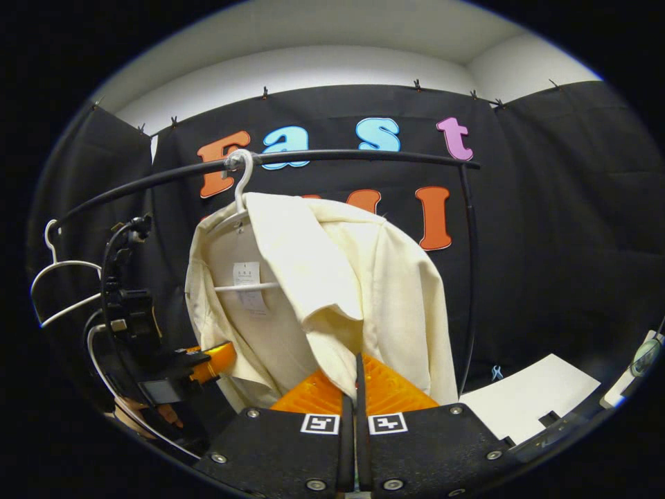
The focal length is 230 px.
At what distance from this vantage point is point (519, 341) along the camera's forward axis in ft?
2.90

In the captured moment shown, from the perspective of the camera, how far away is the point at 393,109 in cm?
85.1

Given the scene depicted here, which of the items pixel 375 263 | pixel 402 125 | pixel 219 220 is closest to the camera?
pixel 375 263

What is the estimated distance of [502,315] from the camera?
2.918 ft

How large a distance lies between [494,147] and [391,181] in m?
0.68

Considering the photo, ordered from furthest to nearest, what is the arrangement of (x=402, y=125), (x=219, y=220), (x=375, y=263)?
(x=402, y=125) > (x=219, y=220) > (x=375, y=263)

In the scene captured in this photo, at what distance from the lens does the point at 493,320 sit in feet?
2.94

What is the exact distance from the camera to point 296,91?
872 mm

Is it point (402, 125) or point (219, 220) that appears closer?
point (219, 220)

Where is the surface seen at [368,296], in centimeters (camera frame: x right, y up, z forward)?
(3.0, -4.5, 17.9)

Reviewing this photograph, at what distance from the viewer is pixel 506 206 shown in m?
0.84

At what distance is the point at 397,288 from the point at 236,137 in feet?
3.65

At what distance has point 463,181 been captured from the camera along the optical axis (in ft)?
1.28

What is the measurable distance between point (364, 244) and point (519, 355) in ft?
5.21

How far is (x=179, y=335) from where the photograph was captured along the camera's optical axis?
869 millimetres

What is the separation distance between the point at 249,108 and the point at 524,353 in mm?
2362

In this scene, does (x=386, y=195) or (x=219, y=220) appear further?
(x=386, y=195)

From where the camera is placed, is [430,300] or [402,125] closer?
[430,300]

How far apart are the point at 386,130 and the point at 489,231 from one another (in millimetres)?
727

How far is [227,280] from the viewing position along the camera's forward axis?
0.30 metres

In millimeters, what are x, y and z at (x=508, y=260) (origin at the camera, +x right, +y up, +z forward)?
(894, -60, 865)

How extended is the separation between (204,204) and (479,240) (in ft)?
4.26

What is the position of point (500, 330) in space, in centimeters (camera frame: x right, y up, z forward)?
(93.2, -51.4, 89.5)
